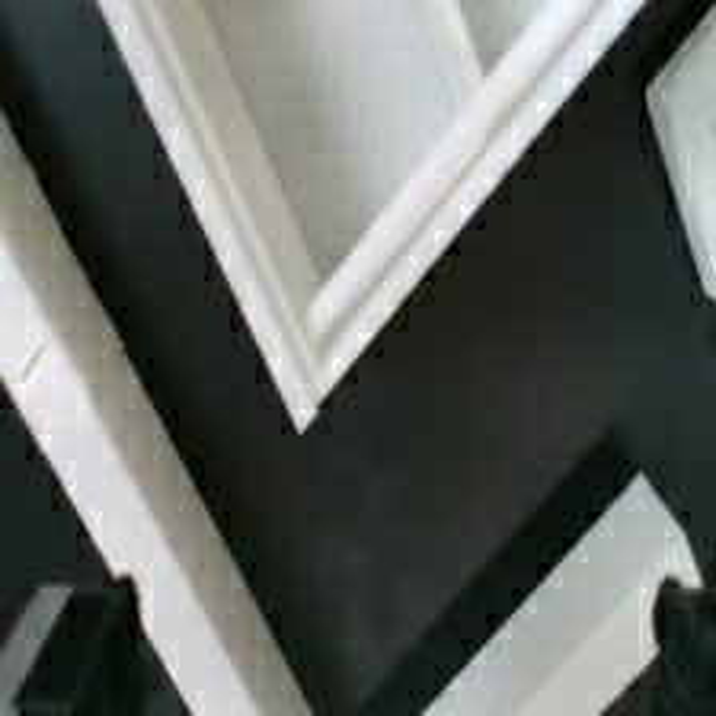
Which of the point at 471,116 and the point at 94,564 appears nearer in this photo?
the point at 471,116

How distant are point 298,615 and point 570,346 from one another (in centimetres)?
13.1

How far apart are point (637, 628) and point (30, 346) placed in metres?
0.22

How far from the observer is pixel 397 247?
145mm

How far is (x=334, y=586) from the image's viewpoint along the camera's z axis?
219 millimetres

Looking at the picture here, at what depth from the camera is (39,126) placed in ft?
0.61

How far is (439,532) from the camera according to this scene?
0.22 meters

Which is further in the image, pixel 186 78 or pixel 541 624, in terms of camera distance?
pixel 541 624

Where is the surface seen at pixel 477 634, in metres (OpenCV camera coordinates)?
(0.051, 0.071, 0.225)

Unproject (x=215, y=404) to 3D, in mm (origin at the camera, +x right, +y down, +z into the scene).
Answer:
(-60, 12, 204)

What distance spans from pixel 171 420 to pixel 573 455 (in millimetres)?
166

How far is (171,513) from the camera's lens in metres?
0.19

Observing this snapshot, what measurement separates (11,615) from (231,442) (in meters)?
0.11

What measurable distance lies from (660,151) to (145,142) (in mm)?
193

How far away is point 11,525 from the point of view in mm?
211

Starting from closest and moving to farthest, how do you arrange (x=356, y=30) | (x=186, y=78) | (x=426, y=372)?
(x=186, y=78) < (x=356, y=30) < (x=426, y=372)

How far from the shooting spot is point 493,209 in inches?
7.65

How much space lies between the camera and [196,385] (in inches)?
7.99

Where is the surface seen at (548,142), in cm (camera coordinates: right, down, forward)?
(7.0, -4.4, 19.1)

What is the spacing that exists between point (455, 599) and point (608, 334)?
8.9cm

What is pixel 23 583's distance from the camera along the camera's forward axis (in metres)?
0.22

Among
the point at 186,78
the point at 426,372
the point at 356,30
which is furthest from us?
the point at 426,372
